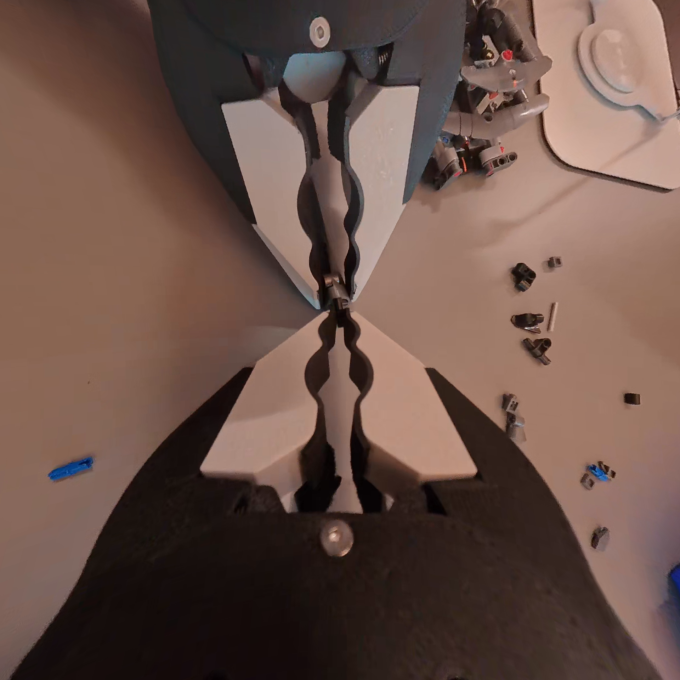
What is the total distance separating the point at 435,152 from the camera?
19.3 centimetres

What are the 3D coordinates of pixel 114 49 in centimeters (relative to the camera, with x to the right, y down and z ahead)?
(-13.4, -17.2, 16.9)

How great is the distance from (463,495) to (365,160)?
0.378 ft

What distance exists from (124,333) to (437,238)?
0.204 m

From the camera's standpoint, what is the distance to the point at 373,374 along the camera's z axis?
3.62 inches

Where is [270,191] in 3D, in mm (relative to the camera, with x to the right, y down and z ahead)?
(-27, -58, 112)

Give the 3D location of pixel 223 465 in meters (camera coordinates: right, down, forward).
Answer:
(-0.026, 0.029, 0.065)

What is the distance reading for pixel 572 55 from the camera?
26.1 centimetres

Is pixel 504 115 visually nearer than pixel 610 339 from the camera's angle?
Yes

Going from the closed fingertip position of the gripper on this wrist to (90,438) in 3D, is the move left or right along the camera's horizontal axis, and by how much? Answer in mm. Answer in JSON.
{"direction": "left", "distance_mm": 123}

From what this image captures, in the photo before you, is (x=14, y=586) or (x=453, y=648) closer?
(x=453, y=648)

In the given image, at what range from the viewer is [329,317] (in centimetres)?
12.4

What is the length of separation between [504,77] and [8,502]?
33.0 cm

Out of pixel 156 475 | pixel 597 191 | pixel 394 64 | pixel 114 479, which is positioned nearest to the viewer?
pixel 156 475

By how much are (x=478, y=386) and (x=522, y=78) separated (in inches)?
7.33

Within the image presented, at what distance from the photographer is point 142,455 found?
0.144m

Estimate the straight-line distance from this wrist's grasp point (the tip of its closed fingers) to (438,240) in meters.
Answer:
0.104

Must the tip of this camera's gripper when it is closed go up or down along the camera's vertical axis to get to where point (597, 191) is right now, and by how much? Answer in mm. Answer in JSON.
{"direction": "up", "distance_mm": 115}

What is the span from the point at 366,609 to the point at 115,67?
272 millimetres

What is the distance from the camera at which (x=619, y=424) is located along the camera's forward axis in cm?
21.8

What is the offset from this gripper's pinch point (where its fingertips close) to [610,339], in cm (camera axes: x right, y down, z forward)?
(21.6, 1.4, 7.6)

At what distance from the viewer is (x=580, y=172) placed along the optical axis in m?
0.248

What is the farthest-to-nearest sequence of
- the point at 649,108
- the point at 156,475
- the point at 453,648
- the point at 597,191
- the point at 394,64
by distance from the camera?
the point at 649,108 → the point at 597,191 → the point at 394,64 → the point at 156,475 → the point at 453,648

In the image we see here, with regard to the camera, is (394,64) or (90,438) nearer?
(394,64)

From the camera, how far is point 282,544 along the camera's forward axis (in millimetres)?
48

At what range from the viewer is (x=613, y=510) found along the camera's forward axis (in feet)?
0.674

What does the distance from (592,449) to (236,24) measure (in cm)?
30.0
